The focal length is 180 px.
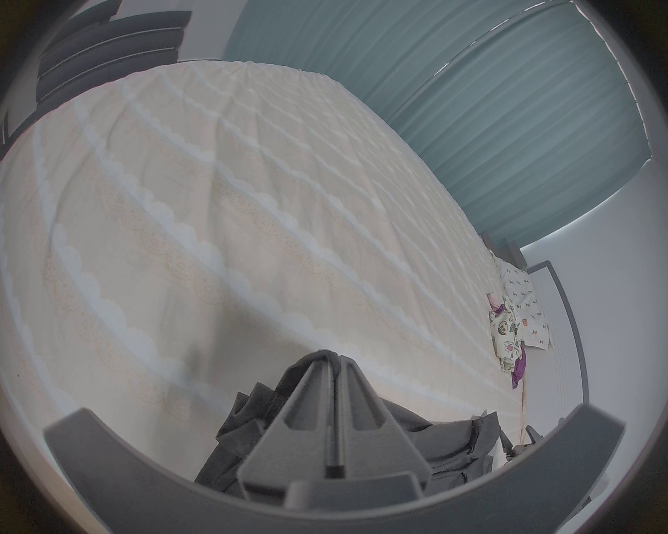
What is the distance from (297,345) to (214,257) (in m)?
0.093

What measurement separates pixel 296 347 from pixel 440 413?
0.816ft

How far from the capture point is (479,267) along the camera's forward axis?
0.656 metres

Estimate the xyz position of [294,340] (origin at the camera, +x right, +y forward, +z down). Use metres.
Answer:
(-0.030, 0.136, 0.058)

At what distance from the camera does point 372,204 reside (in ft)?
0.923

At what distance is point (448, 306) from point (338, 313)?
0.269 meters

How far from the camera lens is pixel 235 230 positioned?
139 millimetres

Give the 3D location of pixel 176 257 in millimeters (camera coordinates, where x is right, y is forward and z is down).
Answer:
(-112, 105, -8)

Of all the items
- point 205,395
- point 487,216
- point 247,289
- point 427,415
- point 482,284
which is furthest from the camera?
point 487,216

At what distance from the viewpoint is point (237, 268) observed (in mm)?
130

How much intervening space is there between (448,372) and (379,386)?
0.559ft

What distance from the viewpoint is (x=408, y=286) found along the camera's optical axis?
0.833 ft

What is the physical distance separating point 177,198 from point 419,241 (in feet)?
1.242

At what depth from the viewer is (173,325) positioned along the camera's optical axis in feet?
0.295

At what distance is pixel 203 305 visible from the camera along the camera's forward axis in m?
0.106

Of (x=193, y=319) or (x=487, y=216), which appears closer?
(x=193, y=319)

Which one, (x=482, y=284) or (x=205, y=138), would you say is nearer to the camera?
(x=205, y=138)

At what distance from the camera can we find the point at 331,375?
0.073m

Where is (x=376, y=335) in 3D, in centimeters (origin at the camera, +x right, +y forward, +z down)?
(4.7, 18.4, 7.3)

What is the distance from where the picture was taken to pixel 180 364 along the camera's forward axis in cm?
8.4

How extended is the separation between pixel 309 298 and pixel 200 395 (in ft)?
0.365

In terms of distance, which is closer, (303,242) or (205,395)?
(205,395)

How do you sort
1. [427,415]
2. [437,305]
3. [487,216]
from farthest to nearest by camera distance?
[487,216], [437,305], [427,415]
